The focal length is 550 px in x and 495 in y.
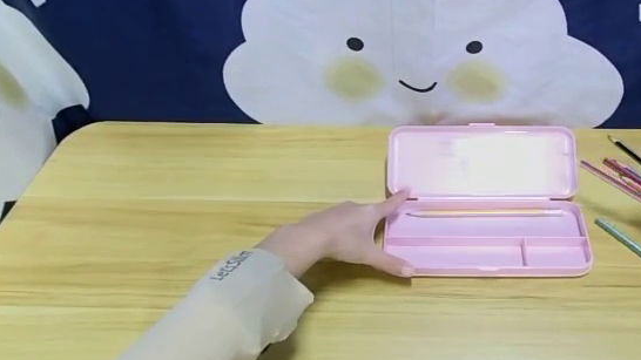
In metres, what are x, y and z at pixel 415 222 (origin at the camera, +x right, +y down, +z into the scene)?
(0.098, 0.049, 0.562)

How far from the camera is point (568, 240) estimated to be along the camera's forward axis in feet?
1.69

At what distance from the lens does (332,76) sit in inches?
24.81

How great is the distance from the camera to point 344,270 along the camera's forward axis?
54.9 cm

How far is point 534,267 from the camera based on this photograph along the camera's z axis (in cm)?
49.9

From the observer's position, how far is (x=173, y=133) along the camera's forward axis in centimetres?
72.2

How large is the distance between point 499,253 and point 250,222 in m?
0.27

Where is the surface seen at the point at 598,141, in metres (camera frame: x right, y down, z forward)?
(0.325, -0.049, 0.598)

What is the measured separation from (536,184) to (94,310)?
0.44 m

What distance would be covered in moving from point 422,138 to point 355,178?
0.312 ft

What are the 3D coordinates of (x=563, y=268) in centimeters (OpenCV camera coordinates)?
(22.9, 9.5, 49.4)

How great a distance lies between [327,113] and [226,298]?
1.149 feet

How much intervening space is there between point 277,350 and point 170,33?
379 millimetres

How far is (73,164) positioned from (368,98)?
345 mm

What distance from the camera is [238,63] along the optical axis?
25.31 inches

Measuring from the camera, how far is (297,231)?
459mm

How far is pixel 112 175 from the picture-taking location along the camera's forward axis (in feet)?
2.22

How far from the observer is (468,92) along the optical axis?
2.002ft
